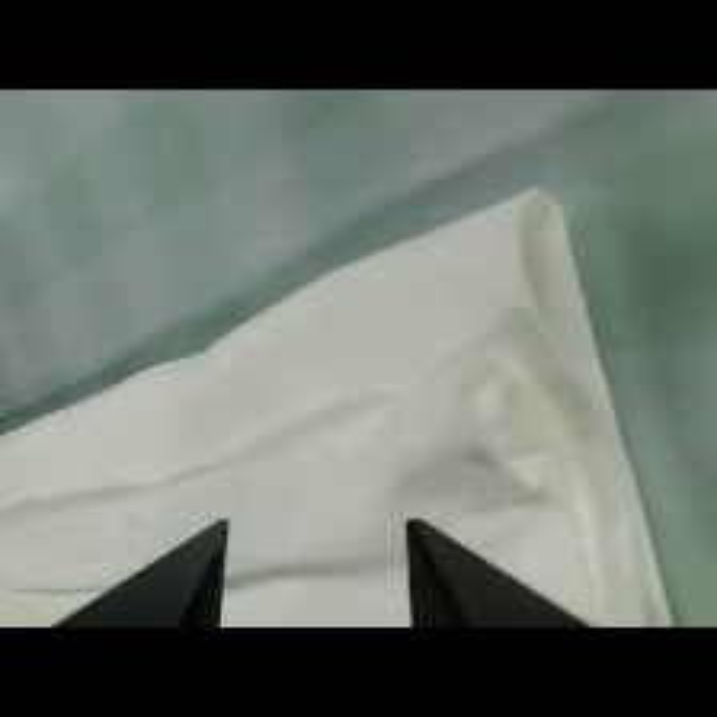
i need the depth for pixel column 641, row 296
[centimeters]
approximately 16.4 cm
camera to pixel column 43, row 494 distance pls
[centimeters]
approximately 42.5 cm
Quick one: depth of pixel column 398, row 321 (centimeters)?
approximately 21.4 cm
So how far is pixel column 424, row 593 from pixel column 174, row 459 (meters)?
approximately 0.172 m
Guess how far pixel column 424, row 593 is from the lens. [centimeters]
approximately 17.8 cm
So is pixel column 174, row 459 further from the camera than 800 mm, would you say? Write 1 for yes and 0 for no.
0
